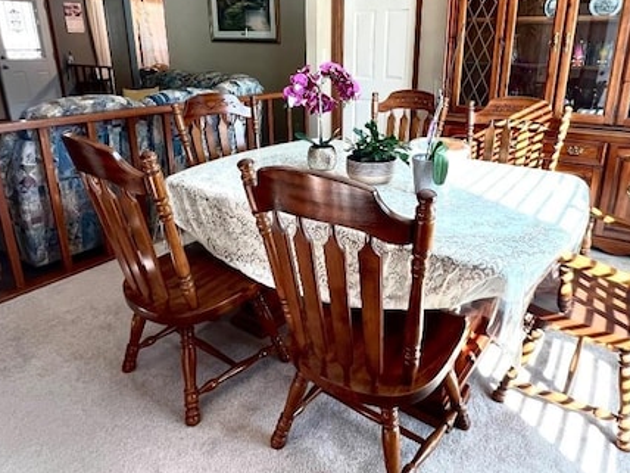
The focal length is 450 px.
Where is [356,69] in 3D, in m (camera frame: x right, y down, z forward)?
(0.38, -1.48, 3.84)

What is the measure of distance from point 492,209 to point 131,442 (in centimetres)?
143

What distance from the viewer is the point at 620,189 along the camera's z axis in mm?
2602

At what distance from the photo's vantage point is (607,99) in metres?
2.56

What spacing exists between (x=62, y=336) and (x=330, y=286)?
1.64m

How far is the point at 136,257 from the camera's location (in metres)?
1.44

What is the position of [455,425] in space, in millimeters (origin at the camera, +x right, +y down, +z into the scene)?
(496, 652, 1636)

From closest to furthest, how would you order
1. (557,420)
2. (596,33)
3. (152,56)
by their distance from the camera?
1. (557,420)
2. (596,33)
3. (152,56)

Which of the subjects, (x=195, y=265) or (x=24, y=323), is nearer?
(x=195, y=265)

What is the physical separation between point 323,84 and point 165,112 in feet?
5.18

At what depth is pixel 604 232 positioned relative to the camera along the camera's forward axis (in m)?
2.79

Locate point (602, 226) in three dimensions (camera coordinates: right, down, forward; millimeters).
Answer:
(1826, -71, 2790)

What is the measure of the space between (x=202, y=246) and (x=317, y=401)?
0.79m

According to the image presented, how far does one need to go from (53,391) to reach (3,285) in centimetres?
113

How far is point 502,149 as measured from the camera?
2.23 meters

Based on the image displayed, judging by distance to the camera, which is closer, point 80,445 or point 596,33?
point 80,445

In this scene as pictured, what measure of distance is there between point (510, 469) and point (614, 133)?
6.70 ft

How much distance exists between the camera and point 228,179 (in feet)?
5.66

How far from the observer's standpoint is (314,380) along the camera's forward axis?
1.24 metres

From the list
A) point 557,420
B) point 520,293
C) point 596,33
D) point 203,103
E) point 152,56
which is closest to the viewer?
point 520,293

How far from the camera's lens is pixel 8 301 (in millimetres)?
2421

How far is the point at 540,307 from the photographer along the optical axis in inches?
59.1

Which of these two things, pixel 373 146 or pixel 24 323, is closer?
pixel 373 146
